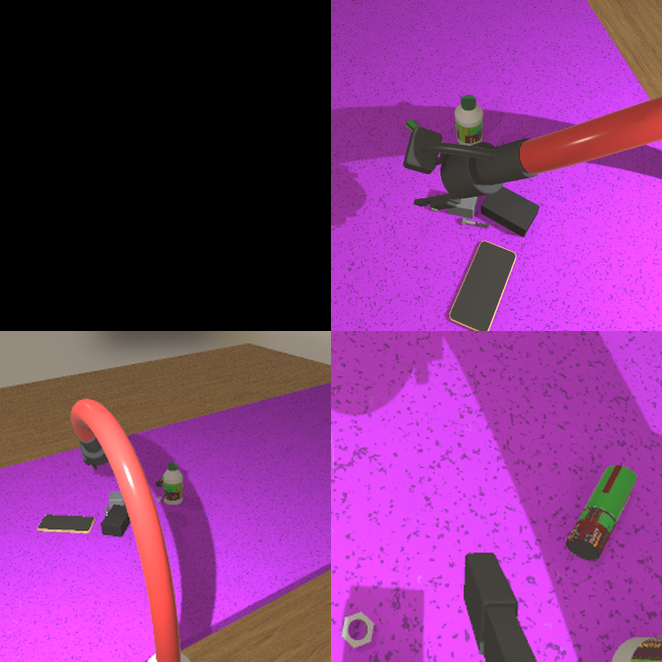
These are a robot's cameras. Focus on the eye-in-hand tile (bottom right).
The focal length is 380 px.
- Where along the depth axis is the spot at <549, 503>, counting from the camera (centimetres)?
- 28.7 cm
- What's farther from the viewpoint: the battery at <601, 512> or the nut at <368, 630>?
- the battery
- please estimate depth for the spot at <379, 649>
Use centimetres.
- 20.5 cm
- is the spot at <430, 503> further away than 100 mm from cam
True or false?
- true
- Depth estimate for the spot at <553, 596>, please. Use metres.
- 0.263 m
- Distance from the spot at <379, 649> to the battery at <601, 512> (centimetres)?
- 16.4 cm
